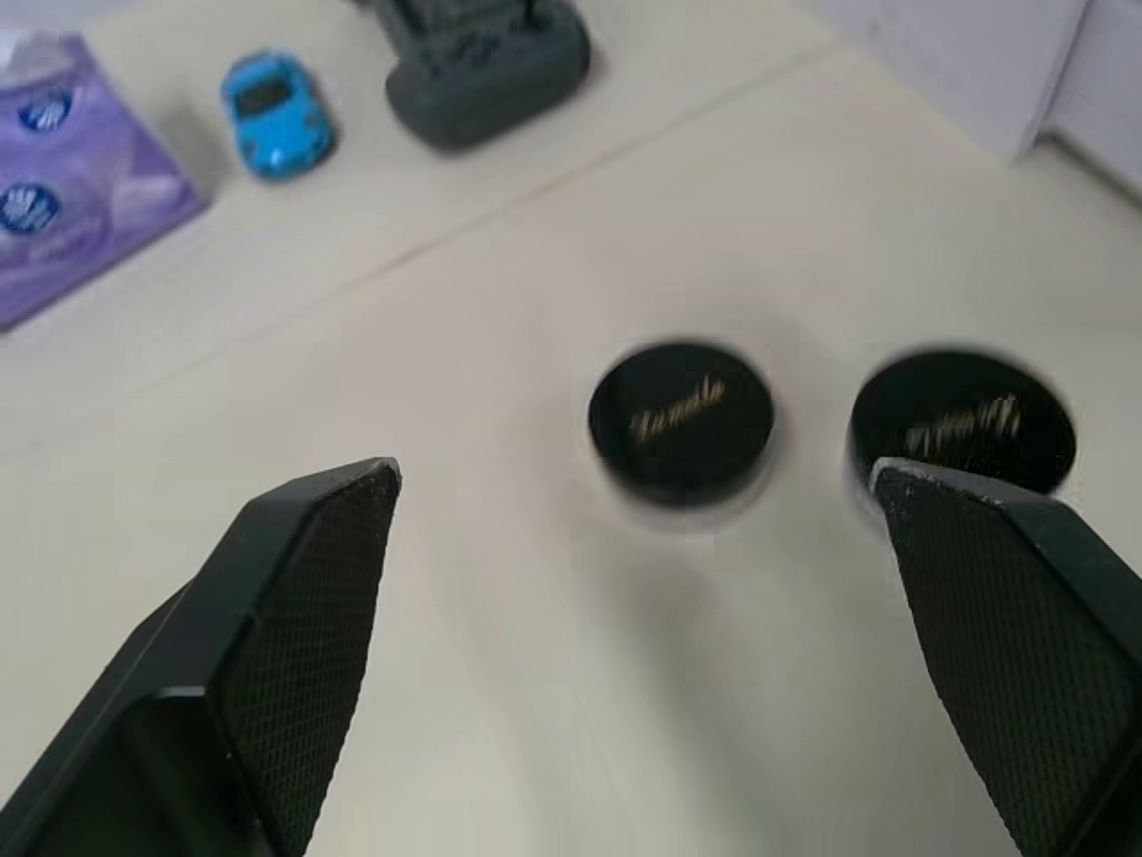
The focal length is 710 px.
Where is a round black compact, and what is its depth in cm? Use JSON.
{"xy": [680, 418], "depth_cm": 19.5}
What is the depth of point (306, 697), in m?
0.07
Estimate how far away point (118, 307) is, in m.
0.33
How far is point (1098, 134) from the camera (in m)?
0.23
